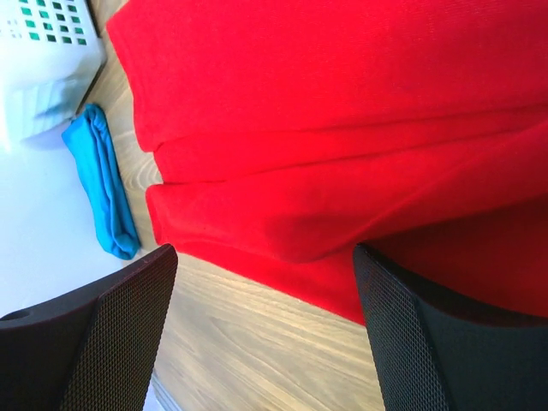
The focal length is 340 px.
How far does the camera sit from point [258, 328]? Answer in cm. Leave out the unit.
25.5
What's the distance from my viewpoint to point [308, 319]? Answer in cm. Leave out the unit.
20.1
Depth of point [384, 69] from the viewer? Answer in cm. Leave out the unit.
11.7
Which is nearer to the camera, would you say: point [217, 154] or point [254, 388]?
point [217, 154]
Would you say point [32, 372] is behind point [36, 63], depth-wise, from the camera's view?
nope
